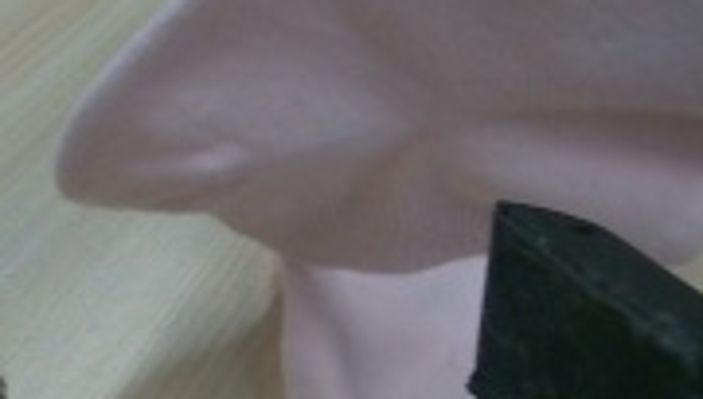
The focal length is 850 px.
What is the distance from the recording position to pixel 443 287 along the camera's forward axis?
19.6cm

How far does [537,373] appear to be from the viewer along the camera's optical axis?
95 millimetres

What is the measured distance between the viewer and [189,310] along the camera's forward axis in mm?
178

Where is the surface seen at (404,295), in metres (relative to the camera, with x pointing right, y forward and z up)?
(0.011, 0.193, -0.021)

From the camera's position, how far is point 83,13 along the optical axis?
22.5 cm

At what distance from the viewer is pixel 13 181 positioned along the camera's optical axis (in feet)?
0.615

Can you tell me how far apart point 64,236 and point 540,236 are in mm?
120

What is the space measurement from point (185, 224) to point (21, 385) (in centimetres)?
5.2

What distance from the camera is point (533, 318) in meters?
0.095

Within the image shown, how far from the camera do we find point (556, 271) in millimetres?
91

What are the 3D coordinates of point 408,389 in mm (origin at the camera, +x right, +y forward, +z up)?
(11, 180, -39)

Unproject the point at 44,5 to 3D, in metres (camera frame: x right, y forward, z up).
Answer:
(-0.085, 0.224, 0.054)

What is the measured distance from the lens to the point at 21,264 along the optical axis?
175 mm

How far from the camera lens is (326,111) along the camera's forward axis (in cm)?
12.8
